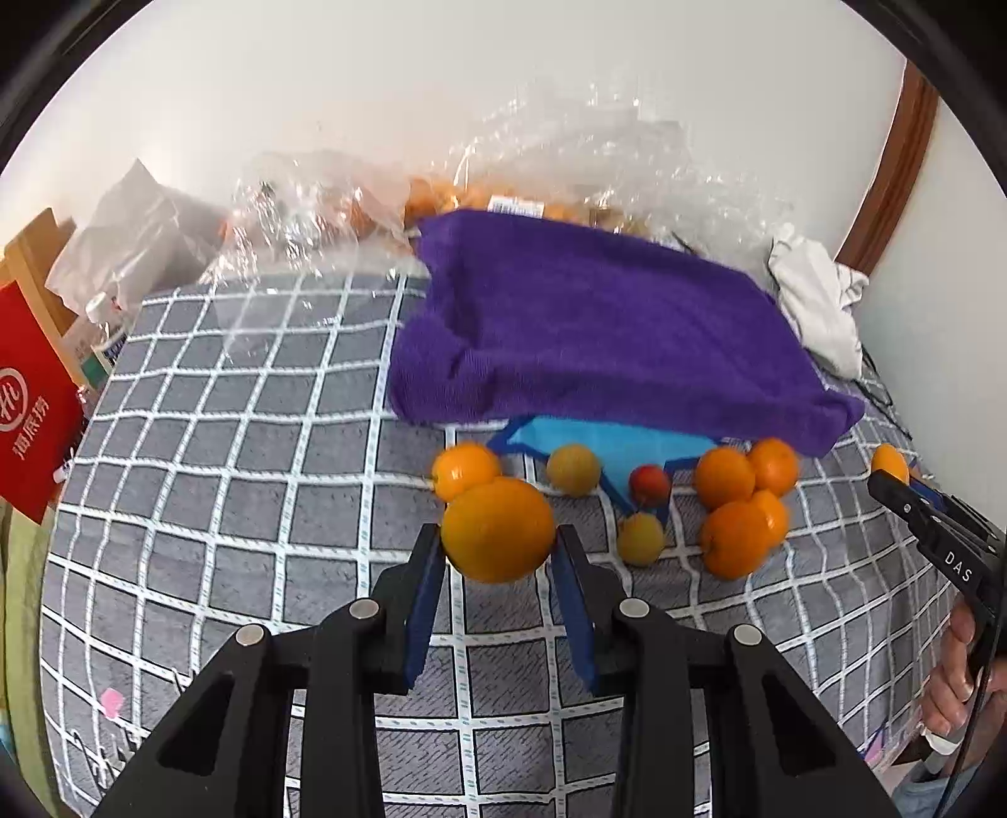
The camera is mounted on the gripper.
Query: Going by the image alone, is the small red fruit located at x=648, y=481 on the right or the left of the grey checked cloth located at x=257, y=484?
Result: right
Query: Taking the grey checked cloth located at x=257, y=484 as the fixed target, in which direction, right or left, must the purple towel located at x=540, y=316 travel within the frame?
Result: left
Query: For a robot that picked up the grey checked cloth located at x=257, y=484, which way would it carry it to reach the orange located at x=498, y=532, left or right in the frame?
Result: right
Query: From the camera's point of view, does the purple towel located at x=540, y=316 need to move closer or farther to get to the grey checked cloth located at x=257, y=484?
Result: closer
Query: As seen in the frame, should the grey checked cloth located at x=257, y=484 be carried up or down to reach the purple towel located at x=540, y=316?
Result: up
